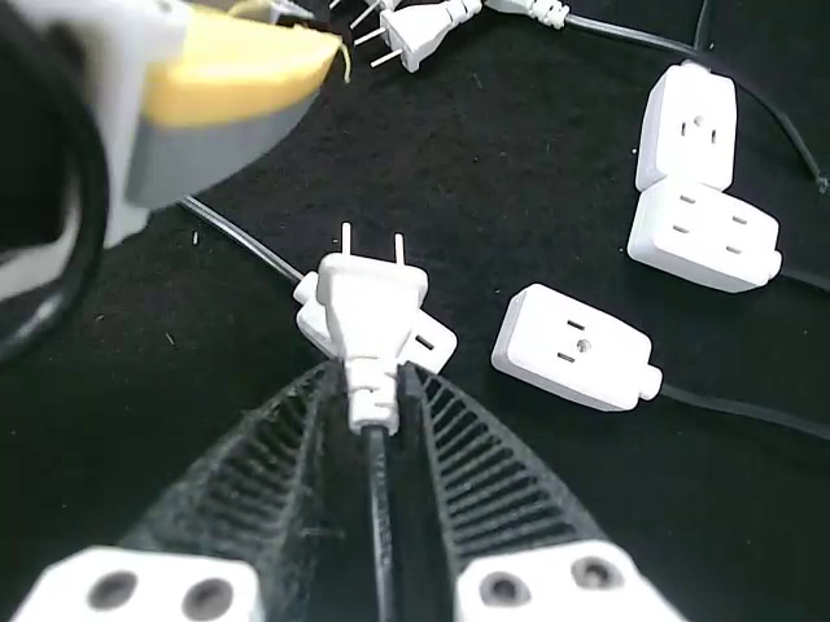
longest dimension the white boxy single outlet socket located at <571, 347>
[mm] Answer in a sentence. The maximum extent of the white boxy single outlet socket located at <571, 347> is roughly 58 mm.
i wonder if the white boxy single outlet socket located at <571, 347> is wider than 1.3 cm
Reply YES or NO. YES
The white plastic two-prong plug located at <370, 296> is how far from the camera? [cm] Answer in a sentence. The white plastic two-prong plug located at <370, 296> has a depth from the camera of 12.7 cm.
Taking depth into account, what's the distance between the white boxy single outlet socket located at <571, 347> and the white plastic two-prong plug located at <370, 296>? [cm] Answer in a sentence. From the white boxy single outlet socket located at <571, 347> to the white plastic two-prong plug located at <370, 296> it is 9.6 cm.
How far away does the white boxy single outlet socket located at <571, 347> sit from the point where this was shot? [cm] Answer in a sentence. Measured from the camera, the white boxy single outlet socket located at <571, 347> is 19.7 cm away.
